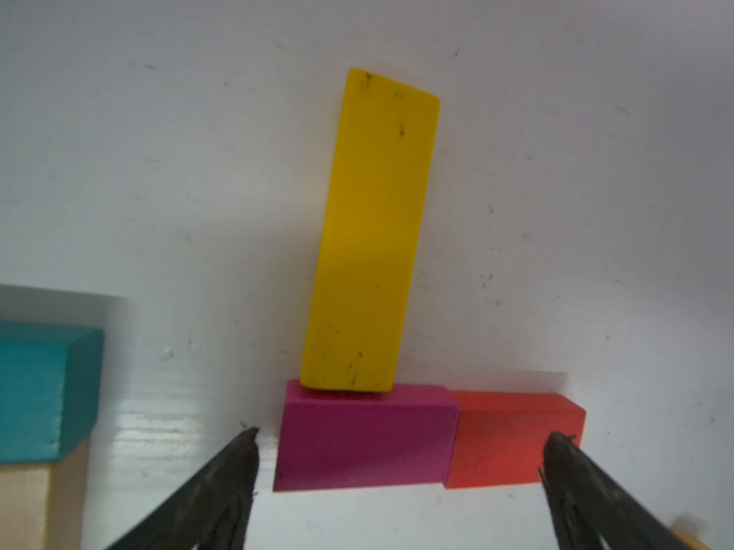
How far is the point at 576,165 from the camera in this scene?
0.123m

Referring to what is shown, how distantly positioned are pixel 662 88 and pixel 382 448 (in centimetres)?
18.6

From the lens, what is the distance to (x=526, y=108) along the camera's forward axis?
0.115 meters

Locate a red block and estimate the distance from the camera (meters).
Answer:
(499, 442), 0.117 meters

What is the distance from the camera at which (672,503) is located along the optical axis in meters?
0.159

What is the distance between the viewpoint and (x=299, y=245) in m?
0.106

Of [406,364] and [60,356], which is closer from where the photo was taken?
[60,356]

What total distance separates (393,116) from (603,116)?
9.8 centimetres

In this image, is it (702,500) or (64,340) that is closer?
(64,340)

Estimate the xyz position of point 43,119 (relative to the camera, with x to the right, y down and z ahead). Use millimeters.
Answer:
(-83, -37, 87)

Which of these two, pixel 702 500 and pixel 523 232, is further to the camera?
pixel 702 500

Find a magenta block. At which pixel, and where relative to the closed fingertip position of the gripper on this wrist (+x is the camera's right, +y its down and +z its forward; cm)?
(364, 438), offset (-1.4, 0.1, 1.2)

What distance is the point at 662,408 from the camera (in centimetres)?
15.0

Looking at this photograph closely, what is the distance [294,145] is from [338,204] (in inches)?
0.95

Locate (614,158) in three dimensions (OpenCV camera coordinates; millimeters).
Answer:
(108, -48, 126)

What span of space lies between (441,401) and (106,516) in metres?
0.112

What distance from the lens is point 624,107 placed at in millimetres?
125

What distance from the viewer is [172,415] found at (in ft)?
0.340

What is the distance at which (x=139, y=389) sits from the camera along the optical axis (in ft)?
0.330
